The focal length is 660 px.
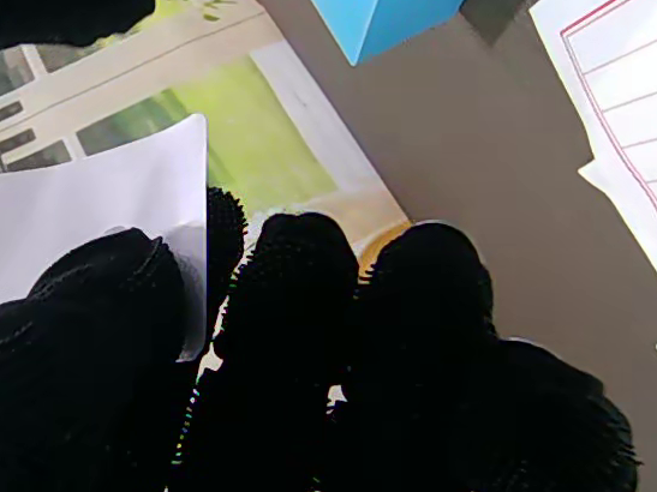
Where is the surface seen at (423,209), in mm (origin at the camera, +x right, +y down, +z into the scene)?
(59, -25, 474)

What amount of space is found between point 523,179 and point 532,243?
0.04 meters

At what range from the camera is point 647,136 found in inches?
10.22

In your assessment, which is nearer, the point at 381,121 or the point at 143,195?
the point at 143,195

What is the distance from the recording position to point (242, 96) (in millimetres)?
539

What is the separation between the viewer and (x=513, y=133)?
1.104ft

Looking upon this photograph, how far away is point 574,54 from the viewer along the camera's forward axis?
0.887ft

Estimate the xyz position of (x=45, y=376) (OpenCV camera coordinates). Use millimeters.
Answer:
(-31, 15, 68)

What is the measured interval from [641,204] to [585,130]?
1.40 inches

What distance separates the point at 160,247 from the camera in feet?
0.33

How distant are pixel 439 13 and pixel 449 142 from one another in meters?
0.09

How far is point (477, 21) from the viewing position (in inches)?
12.48

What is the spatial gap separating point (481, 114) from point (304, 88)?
221 mm

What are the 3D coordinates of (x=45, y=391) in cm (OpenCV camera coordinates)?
(-3.1, 1.6, 6.7)

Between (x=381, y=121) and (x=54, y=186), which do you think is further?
(x=381, y=121)

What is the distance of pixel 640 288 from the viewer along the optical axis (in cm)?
31.0

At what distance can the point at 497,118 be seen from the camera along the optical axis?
342mm

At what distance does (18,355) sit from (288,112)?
1.581ft

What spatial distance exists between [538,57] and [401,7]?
0.188ft

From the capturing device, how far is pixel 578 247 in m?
0.34
